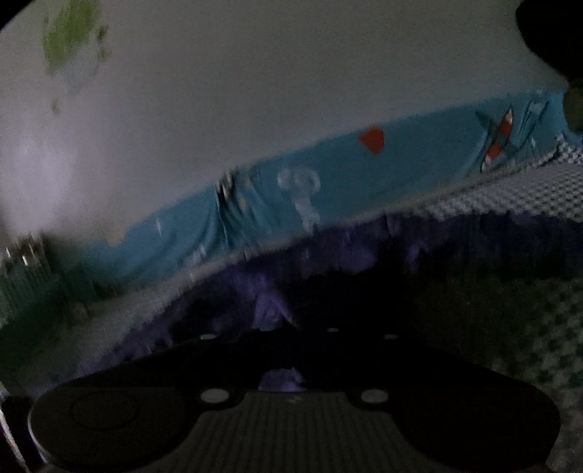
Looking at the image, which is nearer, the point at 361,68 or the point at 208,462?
the point at 208,462

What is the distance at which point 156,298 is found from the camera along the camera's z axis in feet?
1.866

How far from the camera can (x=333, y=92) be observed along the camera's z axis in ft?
1.724

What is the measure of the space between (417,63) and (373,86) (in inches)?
5.38

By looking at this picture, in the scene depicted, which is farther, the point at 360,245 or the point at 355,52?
the point at 355,52

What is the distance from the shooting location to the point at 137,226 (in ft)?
2.059

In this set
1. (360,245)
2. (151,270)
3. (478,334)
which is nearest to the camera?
(478,334)

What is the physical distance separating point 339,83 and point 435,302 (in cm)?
50.7

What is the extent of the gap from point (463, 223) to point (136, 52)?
826 millimetres

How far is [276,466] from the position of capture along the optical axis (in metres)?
0.038

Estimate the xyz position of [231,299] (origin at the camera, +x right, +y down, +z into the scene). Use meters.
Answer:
(-0.090, 0.066, 0.395)

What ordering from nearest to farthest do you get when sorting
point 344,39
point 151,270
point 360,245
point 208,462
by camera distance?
point 208,462 → point 360,245 → point 344,39 → point 151,270

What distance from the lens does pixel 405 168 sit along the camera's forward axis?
0.486 meters

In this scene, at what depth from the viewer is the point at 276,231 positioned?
551 millimetres

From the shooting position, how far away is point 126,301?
0.625 metres

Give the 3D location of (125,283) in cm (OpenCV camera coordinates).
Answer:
(-46.0, 7.7, 65.1)

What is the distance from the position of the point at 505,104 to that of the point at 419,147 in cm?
27.9

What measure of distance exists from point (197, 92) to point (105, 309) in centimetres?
63.5

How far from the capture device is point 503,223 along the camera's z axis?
281 millimetres

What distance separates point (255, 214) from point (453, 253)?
0.385 metres

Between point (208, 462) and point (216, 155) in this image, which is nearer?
point (208, 462)

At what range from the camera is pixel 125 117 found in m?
0.564

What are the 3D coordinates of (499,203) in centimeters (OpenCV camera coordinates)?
(34.3, -8.6, 35.4)
